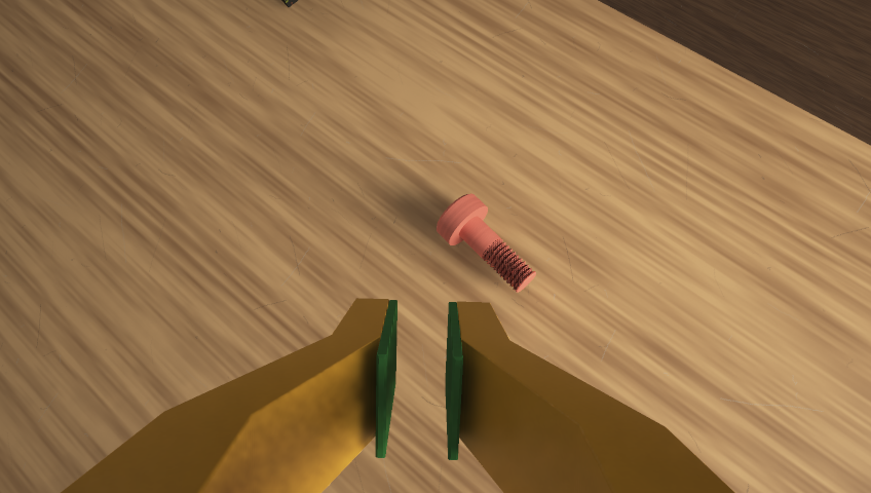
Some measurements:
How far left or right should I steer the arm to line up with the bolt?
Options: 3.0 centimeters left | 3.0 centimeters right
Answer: 3.0 centimeters right
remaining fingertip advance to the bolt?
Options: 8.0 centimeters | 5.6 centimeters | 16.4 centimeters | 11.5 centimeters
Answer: 16.4 centimeters
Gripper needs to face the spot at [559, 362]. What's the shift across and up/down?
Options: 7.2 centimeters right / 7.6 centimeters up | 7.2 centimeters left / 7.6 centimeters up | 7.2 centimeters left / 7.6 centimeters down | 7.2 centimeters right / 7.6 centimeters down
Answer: 7.2 centimeters right / 7.6 centimeters down
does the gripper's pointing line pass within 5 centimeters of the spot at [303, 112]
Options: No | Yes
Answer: No
